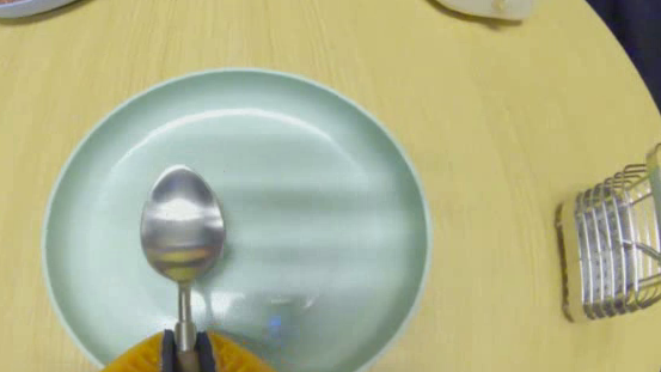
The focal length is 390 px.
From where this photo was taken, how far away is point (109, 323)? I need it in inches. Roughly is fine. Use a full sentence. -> The estimated depth of point (109, 323) from the camera is 6 in.
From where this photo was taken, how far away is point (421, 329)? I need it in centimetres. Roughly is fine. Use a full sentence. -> Point (421, 329) has a depth from the camera of 20 cm.
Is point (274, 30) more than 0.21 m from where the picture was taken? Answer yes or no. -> yes
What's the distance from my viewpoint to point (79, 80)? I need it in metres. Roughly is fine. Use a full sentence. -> Relative to the camera, point (79, 80) sits at a depth of 0.23 m.
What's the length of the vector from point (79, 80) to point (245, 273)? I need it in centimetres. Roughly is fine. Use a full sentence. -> The segment joining point (79, 80) and point (245, 273) has a length of 20 cm.
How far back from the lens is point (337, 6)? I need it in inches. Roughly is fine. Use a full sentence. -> The range from the camera to point (337, 6) is 12 in.
